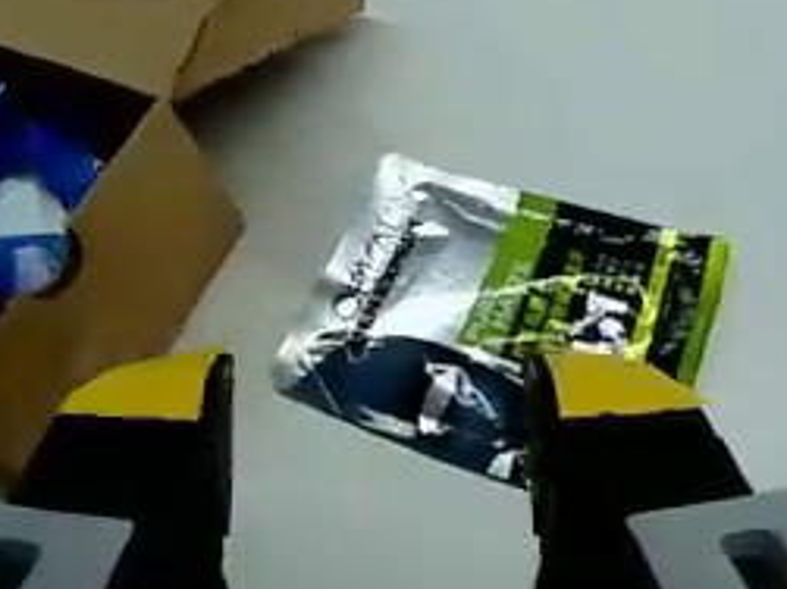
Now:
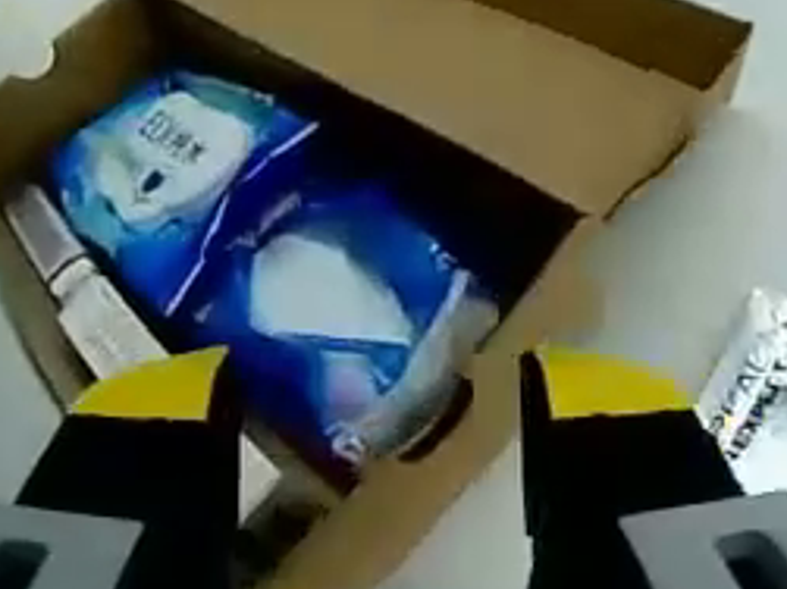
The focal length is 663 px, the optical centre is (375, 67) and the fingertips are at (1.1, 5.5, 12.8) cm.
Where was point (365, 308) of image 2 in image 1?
[42, 214]
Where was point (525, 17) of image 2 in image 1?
out of view
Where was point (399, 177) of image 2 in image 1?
[69, 115]
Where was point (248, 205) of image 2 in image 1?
out of view
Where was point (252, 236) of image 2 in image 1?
out of view
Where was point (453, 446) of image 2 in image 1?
[83, 286]
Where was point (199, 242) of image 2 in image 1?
out of view
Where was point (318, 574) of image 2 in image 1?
out of view
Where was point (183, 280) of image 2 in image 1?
out of view
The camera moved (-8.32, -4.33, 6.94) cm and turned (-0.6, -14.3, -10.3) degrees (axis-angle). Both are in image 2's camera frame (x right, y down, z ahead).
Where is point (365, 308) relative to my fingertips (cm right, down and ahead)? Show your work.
Same point in image 1: (42, 214)
Lens distortion: large, but it mostly cancels out here
Without the rotation = (42, 214) rotated by (0.6, 14.3, 10.3) degrees = (212, 152)
Disparity in y = 152 − 308 = -156 px
Pixels from centre = 152 − 67 = 85 px
Depth = (focal length × move down − pixels from centre × move ahead) ÷ disparity = (663 × (-4.33) − 85 × 6.94) ÷ (-156) = (-2870.79 − 589.9) ÷ (-156) = -3460.69 ÷ (-156) = 22.2 cm
Right of the camera ≈ -0.4 cm
Down from the camera ≈ 8.5 cm
Offset = (right, down, depth) − fingertips = (-0.4, 8.5, 22.2) − (1.1, 5.5, 12.8) = (-1.5, 3.0, 9.4) cm
Would closing now pinch that exact spot? no
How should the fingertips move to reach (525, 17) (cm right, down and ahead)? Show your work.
Same point in image 1: out of view, so can't triangulate
Depth by eye ≈ 36.2 cm
Right of the camera = (x − centre x) × depth ÷ focal length = (525 − 375) × 36.2 ÷ 663 = 8.2 cm
Down from the camera = (y − centre y) × depth ÷ focal length = (17 − 67) × 36.2 ÷ 663 = -2.7 cm
Offset = (right, down, depth) − fingertips = (8.2, -2.7, 36.2) − (1.1, 5.5, 12.8) = (7.1, -8.2, 23.4) cm
Would closing now pinch that exact spot? no
